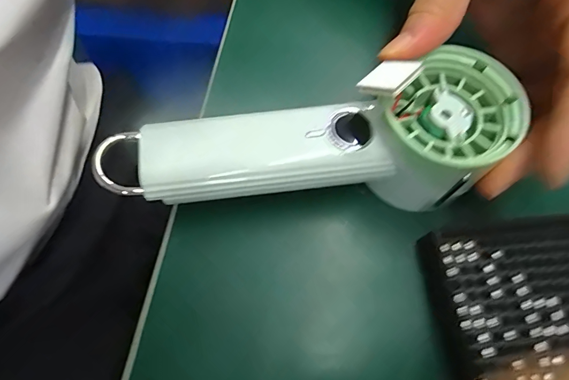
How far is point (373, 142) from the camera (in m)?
0.17
